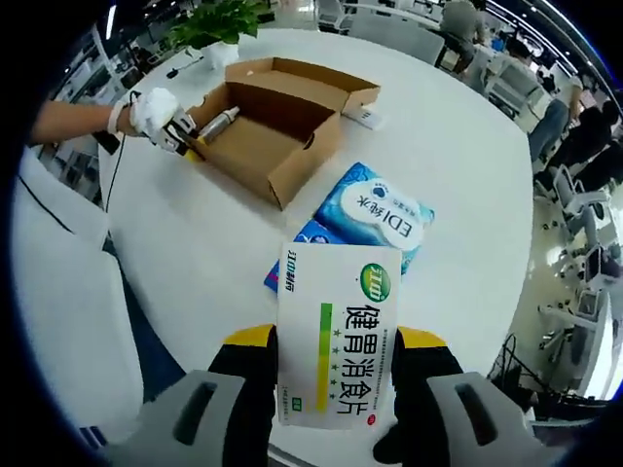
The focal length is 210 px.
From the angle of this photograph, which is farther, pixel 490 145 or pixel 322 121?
pixel 490 145

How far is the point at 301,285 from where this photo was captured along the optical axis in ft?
0.313

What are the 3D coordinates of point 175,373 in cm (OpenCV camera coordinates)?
(-24.8, 22.7, 21.6)

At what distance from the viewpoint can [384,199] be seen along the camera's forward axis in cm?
24.8

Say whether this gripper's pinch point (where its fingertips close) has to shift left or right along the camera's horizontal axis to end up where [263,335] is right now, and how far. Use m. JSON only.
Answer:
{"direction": "left", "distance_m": 0.041}

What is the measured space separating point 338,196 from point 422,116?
36.6 centimetres

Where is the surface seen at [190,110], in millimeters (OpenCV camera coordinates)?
(-274, -259, 292)

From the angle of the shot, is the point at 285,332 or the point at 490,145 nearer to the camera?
the point at 285,332

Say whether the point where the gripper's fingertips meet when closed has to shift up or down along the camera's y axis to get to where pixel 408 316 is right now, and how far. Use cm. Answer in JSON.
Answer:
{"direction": "down", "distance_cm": 6.0}

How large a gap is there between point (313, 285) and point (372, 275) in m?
0.028

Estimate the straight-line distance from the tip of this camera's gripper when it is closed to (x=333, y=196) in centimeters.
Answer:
17.1

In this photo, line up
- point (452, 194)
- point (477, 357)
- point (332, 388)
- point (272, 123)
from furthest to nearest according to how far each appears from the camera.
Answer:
point (272, 123), point (452, 194), point (477, 357), point (332, 388)

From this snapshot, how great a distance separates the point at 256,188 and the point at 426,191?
0.949 feet

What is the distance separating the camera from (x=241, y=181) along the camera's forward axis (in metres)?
0.313

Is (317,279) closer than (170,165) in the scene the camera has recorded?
Yes

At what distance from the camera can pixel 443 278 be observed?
11.06 inches

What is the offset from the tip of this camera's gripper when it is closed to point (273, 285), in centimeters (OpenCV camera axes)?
(-7.1, 0.1, 10.1)

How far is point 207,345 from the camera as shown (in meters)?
0.244

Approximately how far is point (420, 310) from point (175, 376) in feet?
1.353

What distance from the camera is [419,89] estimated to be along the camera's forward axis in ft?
1.477

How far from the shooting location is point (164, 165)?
35.4 centimetres

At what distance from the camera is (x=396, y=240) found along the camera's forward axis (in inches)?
9.12

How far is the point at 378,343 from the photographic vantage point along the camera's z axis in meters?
0.090

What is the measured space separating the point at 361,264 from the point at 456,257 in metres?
0.283

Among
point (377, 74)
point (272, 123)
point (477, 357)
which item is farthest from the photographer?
point (377, 74)

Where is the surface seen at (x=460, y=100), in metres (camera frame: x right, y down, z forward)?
(0.455, -0.456, 0.457)

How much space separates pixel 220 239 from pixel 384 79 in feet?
2.002
